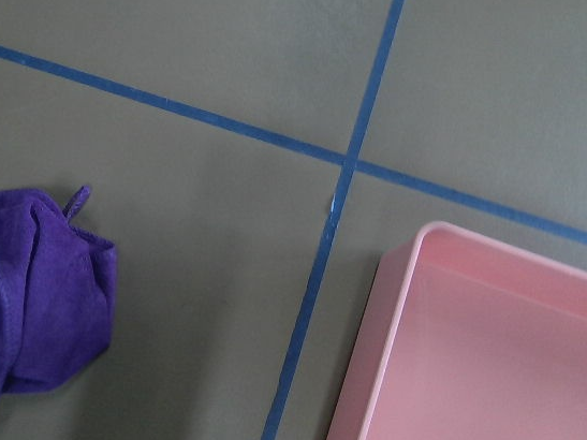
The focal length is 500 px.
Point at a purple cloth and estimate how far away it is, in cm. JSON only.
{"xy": [11, 313], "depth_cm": 32.7}
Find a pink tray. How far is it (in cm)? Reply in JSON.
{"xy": [469, 360], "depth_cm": 37.4}
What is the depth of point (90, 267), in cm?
37.3
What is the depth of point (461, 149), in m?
0.41
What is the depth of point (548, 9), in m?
0.43
